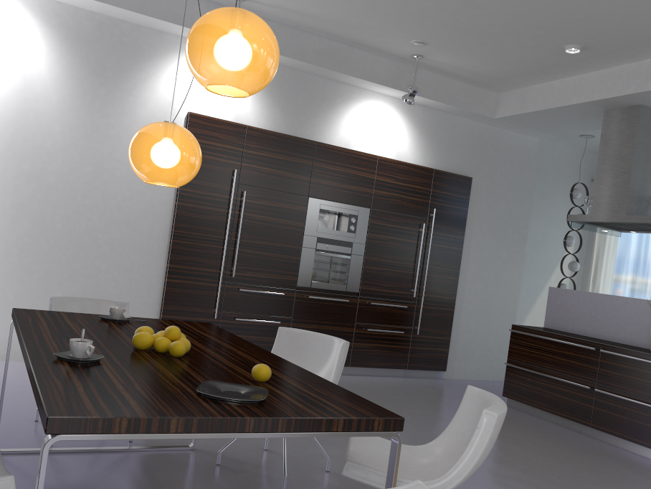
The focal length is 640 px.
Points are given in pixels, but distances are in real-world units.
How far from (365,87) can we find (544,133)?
101 inches

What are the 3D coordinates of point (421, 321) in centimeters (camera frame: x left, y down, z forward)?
(-114, 91, 759)

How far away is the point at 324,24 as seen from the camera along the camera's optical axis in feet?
20.2

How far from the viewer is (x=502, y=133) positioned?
8.15m

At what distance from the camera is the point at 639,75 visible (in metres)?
6.04

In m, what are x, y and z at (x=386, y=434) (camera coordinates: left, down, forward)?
(-0.20, 0.63, 2.10)

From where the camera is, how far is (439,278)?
25.2 feet

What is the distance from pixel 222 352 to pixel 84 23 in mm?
4110

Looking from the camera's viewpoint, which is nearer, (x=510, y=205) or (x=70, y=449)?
(x=70, y=449)

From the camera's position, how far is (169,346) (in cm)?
263

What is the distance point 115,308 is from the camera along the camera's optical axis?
11.2 feet

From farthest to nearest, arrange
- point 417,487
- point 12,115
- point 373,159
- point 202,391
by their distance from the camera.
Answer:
point 373,159, point 12,115, point 202,391, point 417,487

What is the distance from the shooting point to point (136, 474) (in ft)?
11.0

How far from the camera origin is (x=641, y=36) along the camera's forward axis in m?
5.49

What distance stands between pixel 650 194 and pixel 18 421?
6.04 metres

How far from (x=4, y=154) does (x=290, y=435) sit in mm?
4605

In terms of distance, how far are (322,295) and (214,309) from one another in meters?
1.24

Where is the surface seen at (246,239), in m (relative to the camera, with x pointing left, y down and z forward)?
(0.81, -0.05, 6.48)

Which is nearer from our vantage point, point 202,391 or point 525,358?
point 202,391

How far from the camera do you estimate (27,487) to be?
9.81ft

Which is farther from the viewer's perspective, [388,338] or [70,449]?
[388,338]

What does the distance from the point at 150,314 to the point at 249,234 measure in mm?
1260

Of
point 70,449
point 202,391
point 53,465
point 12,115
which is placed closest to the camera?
point 202,391
